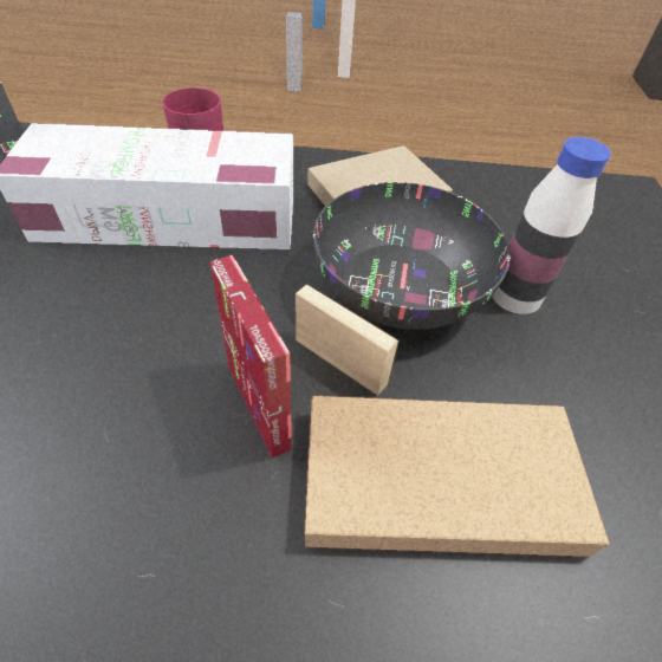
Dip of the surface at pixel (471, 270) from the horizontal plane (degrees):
49°
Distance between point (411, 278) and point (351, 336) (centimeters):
12.1 centimeters
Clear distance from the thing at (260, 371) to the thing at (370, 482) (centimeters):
1.2 centimeters
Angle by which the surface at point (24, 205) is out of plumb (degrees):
0°
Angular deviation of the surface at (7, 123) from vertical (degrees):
0°
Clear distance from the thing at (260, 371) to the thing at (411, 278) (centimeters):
7.3 centimeters
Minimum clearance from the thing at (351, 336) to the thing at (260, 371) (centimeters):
4.3 centimeters
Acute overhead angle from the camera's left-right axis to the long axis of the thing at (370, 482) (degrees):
1°
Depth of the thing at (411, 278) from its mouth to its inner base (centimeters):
4.9 centimeters
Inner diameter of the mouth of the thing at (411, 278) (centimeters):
15.2 centimeters
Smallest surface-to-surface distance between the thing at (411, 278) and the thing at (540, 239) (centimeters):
0.5 centimeters
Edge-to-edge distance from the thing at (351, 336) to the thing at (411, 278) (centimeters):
1.4 centimeters
